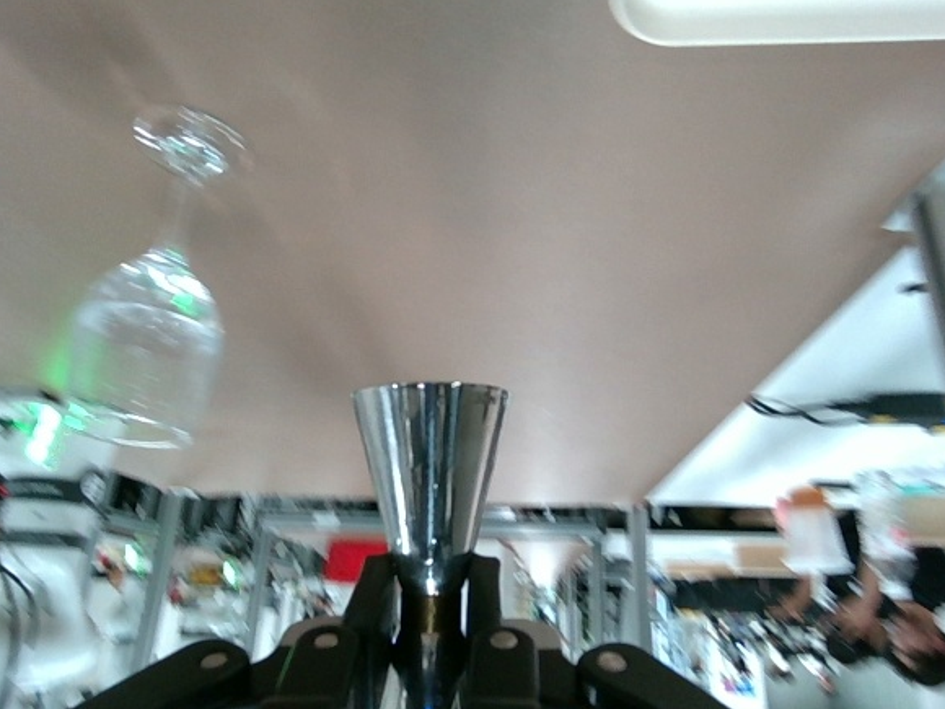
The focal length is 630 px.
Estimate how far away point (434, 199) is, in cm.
45.9
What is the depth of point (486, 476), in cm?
15.9
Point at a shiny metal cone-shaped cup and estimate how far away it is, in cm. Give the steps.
Position in the image: (429, 432)
Endpoints: (430, 384), (436, 594)
Apparent size = √((436 - 430)² + (594 - 384)²) = 210 px
True size ≈ 5.0 cm
Distance from the camera = focal length × true size / apparent size = 630 × 5.0 / 210 = 15.0 cm
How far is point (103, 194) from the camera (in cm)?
46.6
